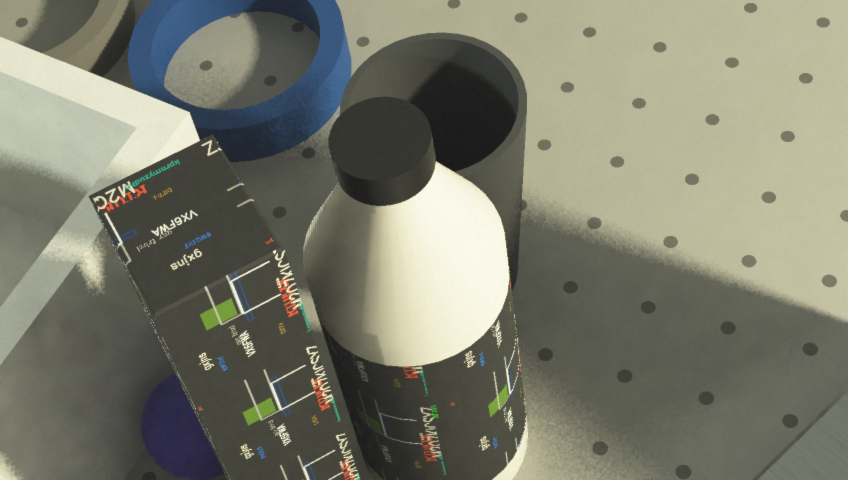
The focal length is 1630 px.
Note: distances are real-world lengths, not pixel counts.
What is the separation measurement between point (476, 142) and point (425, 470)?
0.435ft

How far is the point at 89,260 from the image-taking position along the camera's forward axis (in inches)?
21.88

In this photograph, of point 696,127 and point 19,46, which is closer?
point 19,46

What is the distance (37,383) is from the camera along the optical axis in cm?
55.5

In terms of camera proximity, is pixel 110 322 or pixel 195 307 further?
pixel 110 322

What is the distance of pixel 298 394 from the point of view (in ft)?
1.62

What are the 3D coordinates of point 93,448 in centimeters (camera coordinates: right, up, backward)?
(-12.3, -7.7, -60.6)

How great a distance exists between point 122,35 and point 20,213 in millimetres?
100

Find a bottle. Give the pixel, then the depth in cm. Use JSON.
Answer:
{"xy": [416, 304], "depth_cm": 49.7}

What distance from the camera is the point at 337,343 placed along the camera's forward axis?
52.7 cm

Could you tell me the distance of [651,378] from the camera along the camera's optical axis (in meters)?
0.64

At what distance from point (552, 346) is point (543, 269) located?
0.04 metres

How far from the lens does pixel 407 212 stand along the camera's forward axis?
0.48 metres

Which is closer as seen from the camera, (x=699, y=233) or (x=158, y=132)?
(x=158, y=132)

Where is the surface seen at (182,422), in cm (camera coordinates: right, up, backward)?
(-8.9, -6.7, -60.2)

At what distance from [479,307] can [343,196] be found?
0.06 metres

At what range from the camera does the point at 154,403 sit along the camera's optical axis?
61.0 centimetres

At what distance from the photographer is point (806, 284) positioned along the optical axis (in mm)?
652
